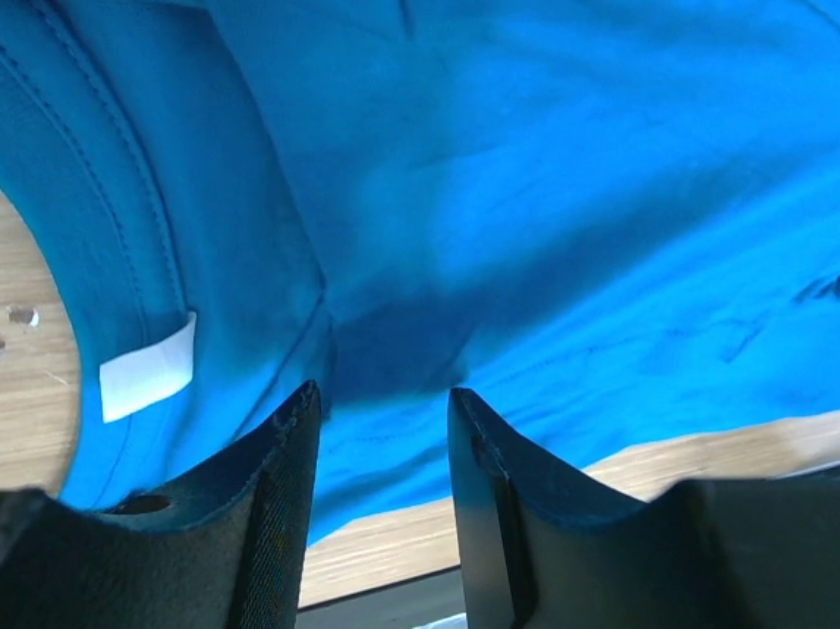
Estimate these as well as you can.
[request] If a curtain were drawn across the photo starting from the right edge, would the white tag at (x=145, y=376) be hidden before the centre is?
a. no b. yes
[reply] a
[request] Which side of centre, left or right, is the only one the part of the cloth at (x=563, y=192) is present in?
a. left b. right
[reply] b
